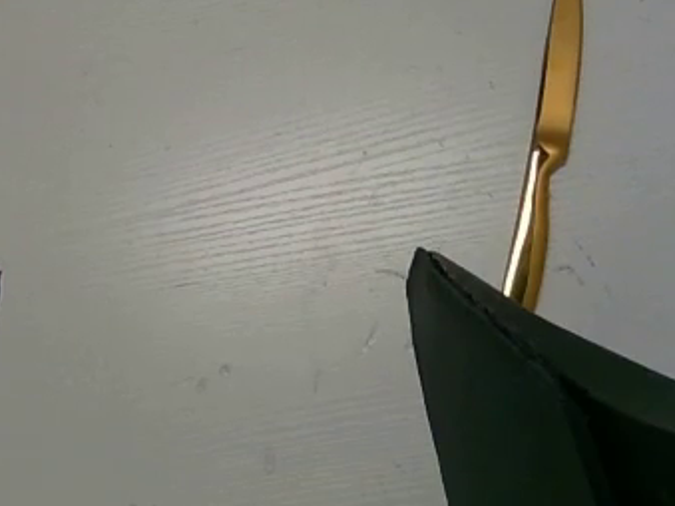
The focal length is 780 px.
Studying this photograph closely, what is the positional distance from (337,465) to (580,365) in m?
0.325

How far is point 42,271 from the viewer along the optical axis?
17.61 inches

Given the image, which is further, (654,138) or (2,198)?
(2,198)

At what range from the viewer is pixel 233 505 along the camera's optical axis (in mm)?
412

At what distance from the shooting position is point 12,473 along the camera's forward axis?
0.433 m

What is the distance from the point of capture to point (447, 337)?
13.2cm

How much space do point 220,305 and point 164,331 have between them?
0.116ft

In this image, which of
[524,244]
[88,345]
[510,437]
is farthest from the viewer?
[88,345]

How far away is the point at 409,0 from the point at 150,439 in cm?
28.1

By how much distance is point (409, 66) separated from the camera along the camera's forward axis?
430 mm

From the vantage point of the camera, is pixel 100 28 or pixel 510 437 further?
pixel 100 28

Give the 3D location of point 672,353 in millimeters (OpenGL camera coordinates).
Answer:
(154, -46, -390)

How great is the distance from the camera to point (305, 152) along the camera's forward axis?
432 millimetres

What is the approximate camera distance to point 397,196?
421mm

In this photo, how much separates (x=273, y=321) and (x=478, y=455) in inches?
12.24

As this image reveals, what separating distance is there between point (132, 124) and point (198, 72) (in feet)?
0.164

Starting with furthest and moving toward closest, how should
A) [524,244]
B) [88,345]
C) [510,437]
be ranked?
[88,345]
[524,244]
[510,437]

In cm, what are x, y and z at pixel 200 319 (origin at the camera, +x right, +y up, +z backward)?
(-7.6, -3.7, -42.8)

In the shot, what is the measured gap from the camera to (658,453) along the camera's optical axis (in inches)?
2.75

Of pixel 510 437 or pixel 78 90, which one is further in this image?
pixel 78 90

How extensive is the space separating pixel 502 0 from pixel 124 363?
0.288 m

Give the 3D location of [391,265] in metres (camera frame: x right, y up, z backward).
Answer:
(0.027, -0.006, -0.416)

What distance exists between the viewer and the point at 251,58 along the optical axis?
446 millimetres
